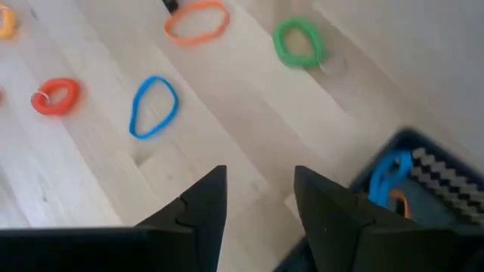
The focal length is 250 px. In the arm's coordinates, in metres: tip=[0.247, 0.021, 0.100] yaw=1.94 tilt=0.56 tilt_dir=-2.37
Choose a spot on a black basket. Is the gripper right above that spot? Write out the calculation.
Black basket: pixel (412, 163)
Spot straight below the gripper: (283, 174)
Error right in the image ≈ 0.095 m
Error up in the image ≈ 0.007 m
Image right, in the arm's axes = (cos(yaw), sin(yaw)) = (cos(1.94), sin(1.94)) = (-0.361, 0.933)
Image up, in the arm's axes = (-sin(yaw), cos(yaw)) = (-0.933, -0.361)
Move = error right × image right + error up × image up = 0.095 × (-0.361, 0.933) + 0.007 × (-0.933, -0.361) = (-0.041, 0.086) m
New position = tip + move = (0.247, 0.021) + (-0.041, 0.086) = (0.206, 0.107) m
Length of the move = √((-0.041)² + 0.086²) = 0.095 m
Lined up (within 0.02 m)? 0.095 ≥ 0.02, so no
